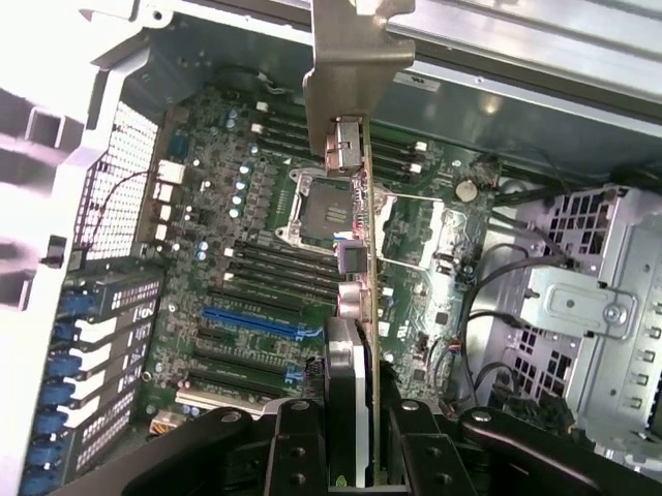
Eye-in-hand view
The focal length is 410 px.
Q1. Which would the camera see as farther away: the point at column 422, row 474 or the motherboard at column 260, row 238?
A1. motherboard at column 260, row 238

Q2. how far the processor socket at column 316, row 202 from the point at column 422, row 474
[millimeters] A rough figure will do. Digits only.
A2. 318

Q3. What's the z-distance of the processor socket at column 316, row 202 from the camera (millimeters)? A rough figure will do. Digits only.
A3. 379

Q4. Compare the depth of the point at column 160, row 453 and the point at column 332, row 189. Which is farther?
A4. point at column 332, row 189

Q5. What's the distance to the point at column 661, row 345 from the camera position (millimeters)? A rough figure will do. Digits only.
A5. 314

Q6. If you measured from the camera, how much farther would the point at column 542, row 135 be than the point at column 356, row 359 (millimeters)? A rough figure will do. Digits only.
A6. 174

